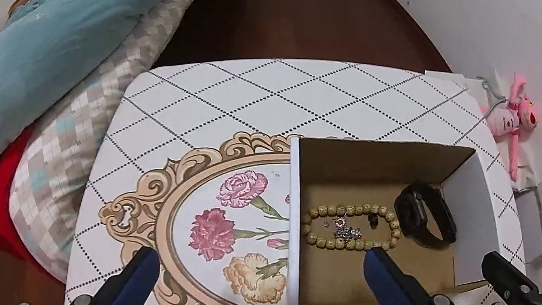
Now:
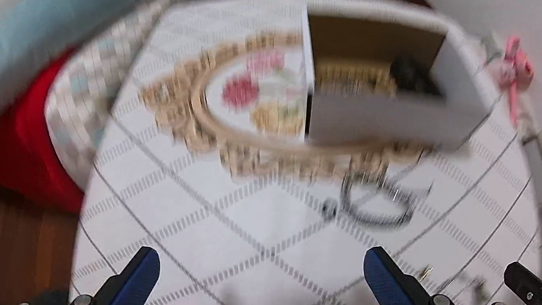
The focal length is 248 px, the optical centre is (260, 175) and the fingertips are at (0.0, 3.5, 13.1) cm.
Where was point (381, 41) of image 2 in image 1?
[387, 162]
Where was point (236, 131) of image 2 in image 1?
[208, 293]
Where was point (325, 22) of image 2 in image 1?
[318, 145]
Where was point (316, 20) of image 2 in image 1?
[308, 144]
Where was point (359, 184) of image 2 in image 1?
out of view
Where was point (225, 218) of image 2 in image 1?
out of view
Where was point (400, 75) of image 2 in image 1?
[407, 217]
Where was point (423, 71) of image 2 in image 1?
[434, 198]
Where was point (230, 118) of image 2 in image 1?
[201, 270]
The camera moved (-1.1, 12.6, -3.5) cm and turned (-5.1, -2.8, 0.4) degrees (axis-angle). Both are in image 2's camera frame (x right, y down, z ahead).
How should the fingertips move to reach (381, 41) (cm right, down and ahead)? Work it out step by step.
In image 1: (387, 162)
Lens distortion: too large to triangulate
Depth by eye ≈ 22.4 cm
Right of the camera ≈ 13.6 cm
Down from the camera ≈ -15.1 cm
Offset = (right, down, depth) - fingertips = (13.6, -15.1, 22.4) - (0.0, 3.5, 13.1) = (13.6, -18.6, 9.3) cm
If I closed now, would that point be between the fingertips? no
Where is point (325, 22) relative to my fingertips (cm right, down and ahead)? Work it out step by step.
In image 1: (318, 145)
Lens distortion: too large to triangulate
Depth by eye ≈ 21.7 cm
Right of the camera ≈ 6.8 cm
Down from the camera ≈ -15.9 cm
Offset = (right, down, depth) - fingertips = (6.8, -15.9, 21.7) - (0.0, 3.5, 13.1) = (6.8, -19.4, 8.6) cm
If I closed now, would that point be between the fingertips? no
